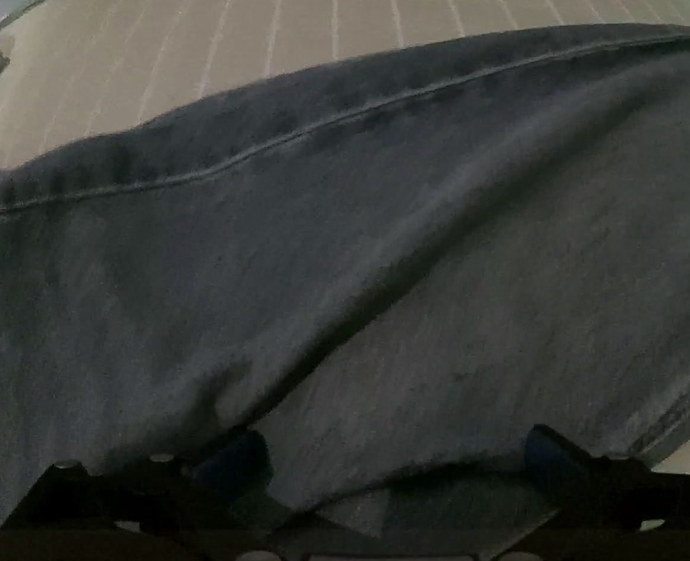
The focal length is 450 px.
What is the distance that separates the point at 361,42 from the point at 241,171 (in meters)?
0.119

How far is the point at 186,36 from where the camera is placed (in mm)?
244

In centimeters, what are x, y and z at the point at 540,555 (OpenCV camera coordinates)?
(2.9, 4.2, 5.3)

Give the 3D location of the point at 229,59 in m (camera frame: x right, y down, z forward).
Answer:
(-0.069, -0.129, 0.230)

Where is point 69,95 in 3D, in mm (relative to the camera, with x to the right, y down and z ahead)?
(-187, -126, 236)

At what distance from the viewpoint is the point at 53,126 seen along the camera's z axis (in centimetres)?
22.5

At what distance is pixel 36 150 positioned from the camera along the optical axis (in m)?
0.219

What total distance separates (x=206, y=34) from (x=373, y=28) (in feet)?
0.346

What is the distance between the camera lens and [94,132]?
0.713ft

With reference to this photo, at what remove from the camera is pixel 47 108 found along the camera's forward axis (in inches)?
9.21

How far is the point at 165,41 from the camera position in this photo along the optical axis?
245mm

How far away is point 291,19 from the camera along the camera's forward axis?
0.241 metres

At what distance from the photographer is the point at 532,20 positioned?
23.7 cm

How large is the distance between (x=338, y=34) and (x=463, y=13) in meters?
0.083

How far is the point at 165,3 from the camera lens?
26.7cm
